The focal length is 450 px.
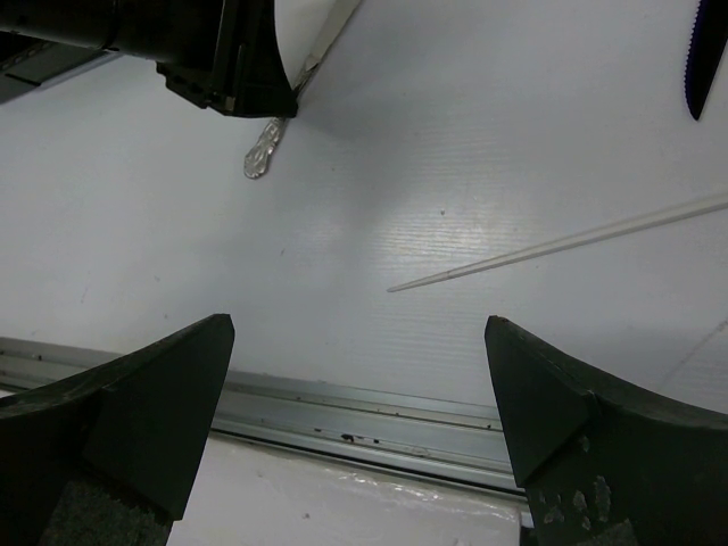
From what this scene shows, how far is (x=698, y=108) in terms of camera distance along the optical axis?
254mm

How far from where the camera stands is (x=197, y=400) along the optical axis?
0.400 feet

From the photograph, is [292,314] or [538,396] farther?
[292,314]

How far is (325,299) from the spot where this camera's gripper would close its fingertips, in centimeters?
22.1

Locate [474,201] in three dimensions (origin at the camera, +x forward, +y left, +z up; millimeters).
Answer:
(313, -70, 48)

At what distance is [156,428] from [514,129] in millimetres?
280

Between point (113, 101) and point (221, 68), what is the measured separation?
0.30 metres

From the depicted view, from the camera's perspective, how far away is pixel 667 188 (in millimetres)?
261

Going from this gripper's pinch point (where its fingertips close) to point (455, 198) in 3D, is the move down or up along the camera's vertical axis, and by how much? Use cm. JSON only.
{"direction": "up", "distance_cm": 7.0}

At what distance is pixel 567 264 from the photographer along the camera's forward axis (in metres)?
0.29

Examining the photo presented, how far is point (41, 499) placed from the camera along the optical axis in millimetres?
67

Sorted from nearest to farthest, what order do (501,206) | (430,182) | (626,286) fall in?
1. (626,286)
2. (501,206)
3. (430,182)

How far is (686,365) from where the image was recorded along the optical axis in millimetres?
257

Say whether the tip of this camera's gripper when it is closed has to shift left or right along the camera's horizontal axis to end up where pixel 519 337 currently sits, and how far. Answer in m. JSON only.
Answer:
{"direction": "right", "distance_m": 0.045}

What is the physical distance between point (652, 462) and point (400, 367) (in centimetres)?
28.2

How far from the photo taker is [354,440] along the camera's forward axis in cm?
36.8

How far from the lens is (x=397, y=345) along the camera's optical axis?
0.34 m

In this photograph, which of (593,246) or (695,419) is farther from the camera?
(593,246)

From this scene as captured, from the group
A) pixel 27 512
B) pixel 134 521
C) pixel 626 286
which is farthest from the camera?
pixel 626 286

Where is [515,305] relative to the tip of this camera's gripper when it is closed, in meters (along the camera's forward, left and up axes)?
(0.151, -0.101, -0.005)

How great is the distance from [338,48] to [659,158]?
250 mm

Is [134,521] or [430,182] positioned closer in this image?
[134,521]

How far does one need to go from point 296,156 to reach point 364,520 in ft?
0.98

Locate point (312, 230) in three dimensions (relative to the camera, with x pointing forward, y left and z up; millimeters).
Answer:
(373, 52, 33)

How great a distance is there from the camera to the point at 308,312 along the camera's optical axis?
1.230 feet

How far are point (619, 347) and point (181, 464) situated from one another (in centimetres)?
25.6

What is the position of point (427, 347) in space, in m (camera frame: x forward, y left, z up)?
(0.328, -0.039, -0.057)
